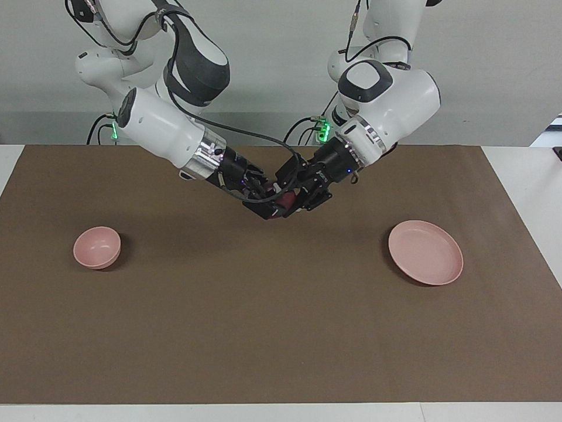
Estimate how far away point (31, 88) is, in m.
1.774
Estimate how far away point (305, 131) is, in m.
1.450
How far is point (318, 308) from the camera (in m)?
0.905
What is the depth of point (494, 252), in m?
1.004
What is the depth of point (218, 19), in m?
1.529
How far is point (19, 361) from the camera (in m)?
0.820
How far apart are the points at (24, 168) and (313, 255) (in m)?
0.954
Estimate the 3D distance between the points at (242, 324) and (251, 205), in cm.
37.6
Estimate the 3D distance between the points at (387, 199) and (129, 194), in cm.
79.4
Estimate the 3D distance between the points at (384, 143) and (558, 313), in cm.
73.5
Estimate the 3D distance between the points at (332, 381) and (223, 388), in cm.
24.4
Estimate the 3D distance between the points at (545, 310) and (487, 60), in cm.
131.0
